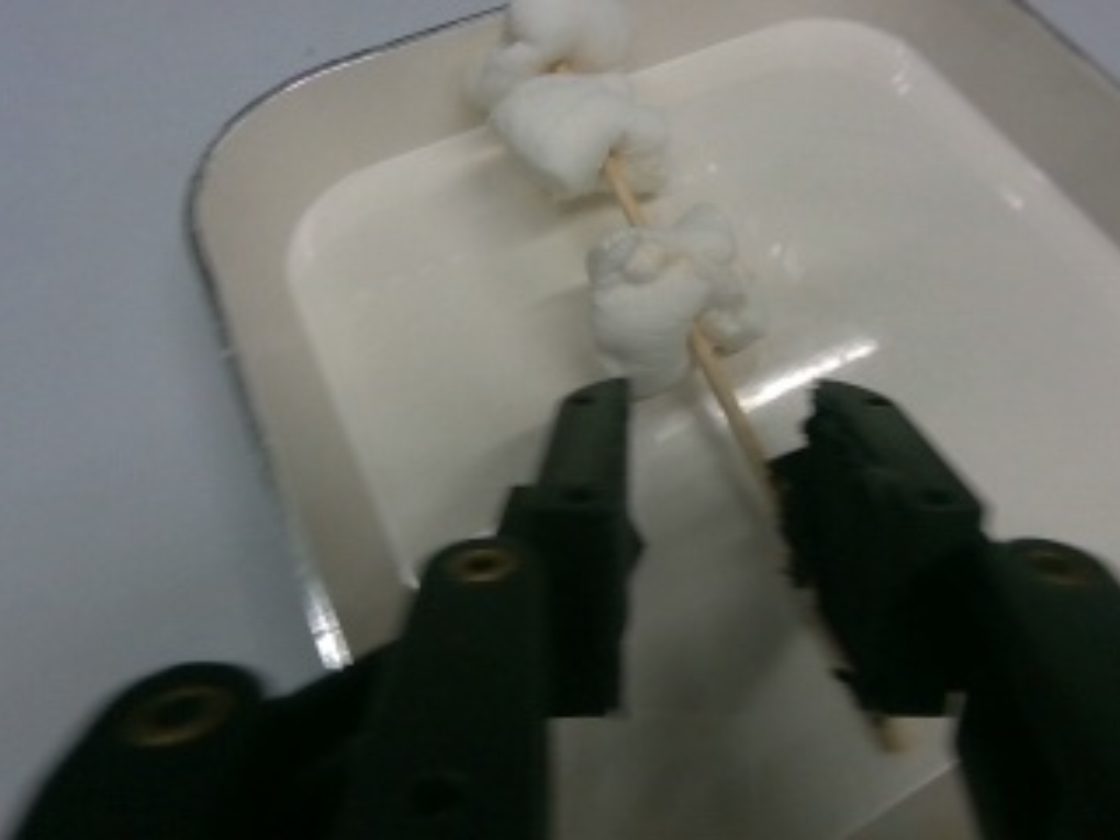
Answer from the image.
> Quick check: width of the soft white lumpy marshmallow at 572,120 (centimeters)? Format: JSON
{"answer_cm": 1.9}
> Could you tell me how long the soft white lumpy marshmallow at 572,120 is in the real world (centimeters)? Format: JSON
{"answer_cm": 2.8}
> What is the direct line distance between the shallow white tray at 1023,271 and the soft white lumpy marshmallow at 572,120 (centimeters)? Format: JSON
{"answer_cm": 8.3}
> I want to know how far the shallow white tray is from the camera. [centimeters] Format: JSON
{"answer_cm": 13.6}
